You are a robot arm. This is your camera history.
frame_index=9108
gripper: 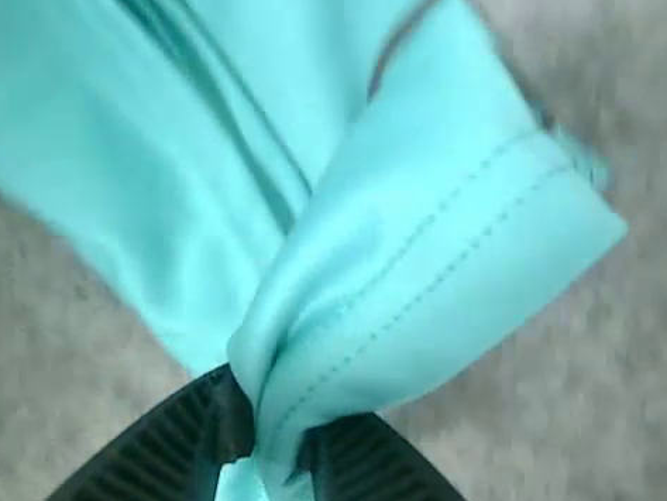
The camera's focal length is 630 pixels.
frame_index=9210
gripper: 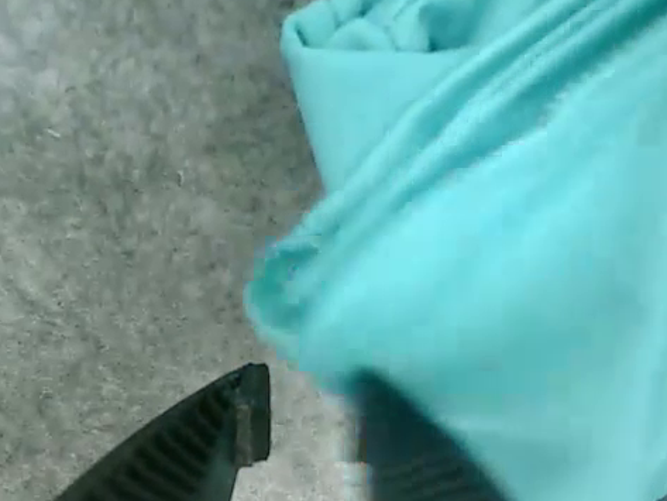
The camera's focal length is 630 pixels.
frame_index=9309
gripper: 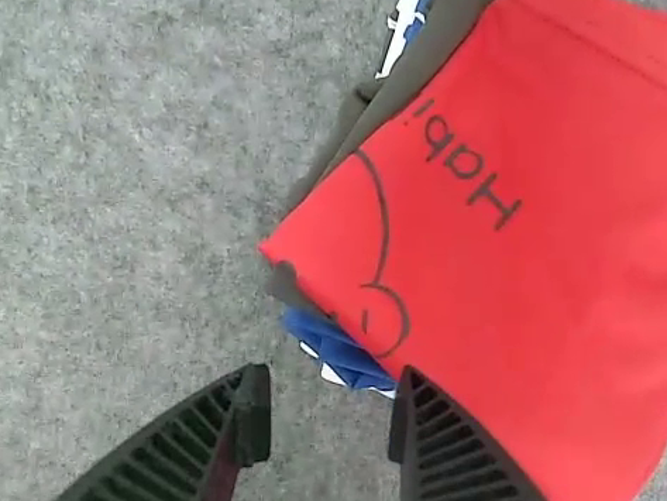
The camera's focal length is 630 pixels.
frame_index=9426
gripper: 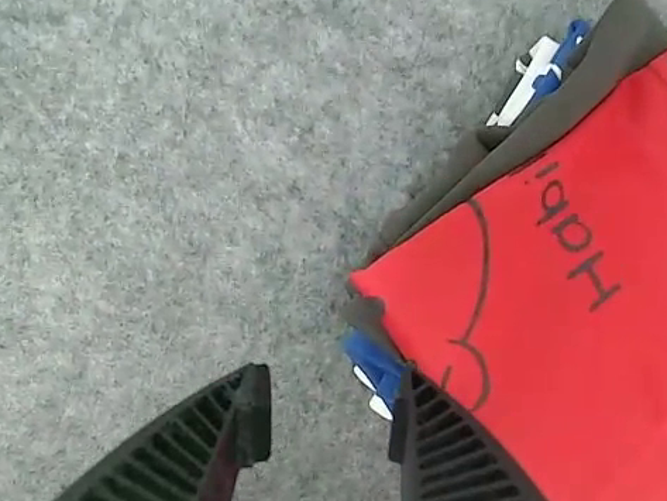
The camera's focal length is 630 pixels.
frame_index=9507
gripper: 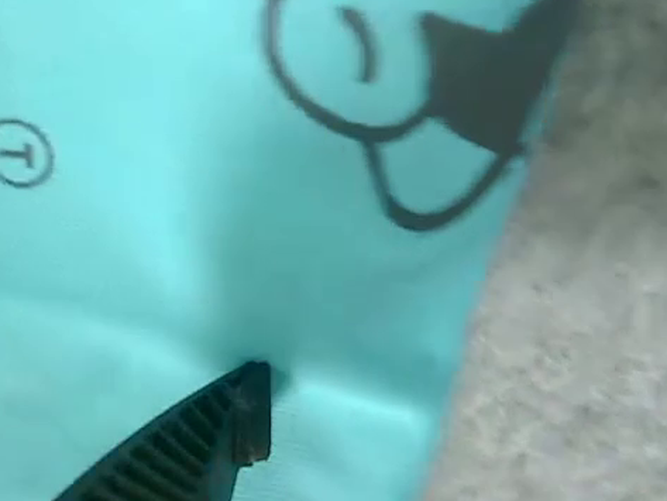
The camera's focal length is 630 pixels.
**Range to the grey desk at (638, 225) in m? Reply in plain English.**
It's roughly 0.137 m from the lens.

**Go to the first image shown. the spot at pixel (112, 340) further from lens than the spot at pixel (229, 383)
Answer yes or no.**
yes

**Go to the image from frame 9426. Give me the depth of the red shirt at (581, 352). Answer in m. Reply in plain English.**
About 0.220 m from the camera.

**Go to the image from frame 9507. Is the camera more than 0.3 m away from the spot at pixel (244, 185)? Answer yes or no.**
no

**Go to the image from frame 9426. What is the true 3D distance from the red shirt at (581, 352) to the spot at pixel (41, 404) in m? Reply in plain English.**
They're about 0.211 m apart.

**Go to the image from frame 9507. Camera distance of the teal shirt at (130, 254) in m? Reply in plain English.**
0.121 m, roughly.

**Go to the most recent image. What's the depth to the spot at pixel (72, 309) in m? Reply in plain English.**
It's roughly 0.126 m from the lens.

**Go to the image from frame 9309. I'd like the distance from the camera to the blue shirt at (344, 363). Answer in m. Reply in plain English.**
It's 0.250 m away.

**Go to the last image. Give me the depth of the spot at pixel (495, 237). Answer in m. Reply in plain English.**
It's 0.133 m away.

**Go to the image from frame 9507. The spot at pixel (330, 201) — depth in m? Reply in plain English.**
Roughly 0.120 m from the viewpoint.

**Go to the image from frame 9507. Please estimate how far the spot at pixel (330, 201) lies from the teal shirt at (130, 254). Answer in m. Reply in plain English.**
Close to 0.040 m.

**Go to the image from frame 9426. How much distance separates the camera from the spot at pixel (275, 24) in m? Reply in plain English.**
The depth is 0.260 m.

